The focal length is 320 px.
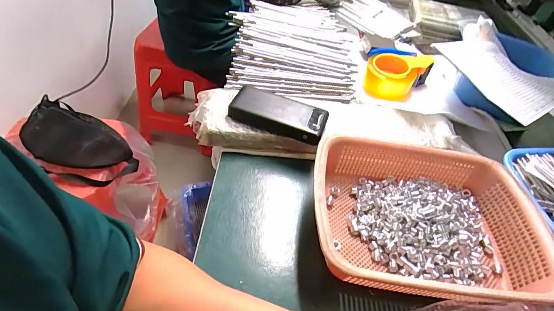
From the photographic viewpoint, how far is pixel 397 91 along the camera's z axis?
65.4cm

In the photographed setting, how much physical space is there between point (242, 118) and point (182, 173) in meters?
1.098

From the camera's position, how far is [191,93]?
1593mm

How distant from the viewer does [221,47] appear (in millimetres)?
1021

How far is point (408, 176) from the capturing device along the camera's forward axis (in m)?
0.503

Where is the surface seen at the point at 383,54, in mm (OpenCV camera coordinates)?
(227, -216, 678)

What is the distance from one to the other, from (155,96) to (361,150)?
4.397 ft

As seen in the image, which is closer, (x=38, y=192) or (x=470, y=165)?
(x=38, y=192)

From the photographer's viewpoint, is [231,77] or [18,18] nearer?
[231,77]

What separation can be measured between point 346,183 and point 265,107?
0.176 m

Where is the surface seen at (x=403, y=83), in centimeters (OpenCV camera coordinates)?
(25.6, -14.6, 64.4)

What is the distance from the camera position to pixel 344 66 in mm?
636

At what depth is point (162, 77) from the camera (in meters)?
1.435

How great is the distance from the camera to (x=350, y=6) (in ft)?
3.056

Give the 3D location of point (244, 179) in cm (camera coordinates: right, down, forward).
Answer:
(-5.0, 3.7, 48.6)

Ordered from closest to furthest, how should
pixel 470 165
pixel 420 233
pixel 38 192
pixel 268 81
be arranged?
1. pixel 38 192
2. pixel 420 233
3. pixel 470 165
4. pixel 268 81

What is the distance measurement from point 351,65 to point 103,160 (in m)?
0.605

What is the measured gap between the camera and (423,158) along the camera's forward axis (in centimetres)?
48.0

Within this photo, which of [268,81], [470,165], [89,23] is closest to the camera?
[470,165]

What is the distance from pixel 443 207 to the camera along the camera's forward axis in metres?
0.451

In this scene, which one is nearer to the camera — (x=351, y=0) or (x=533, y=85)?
(x=533, y=85)

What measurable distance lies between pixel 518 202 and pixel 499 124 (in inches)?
11.70

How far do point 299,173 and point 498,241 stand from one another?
296mm
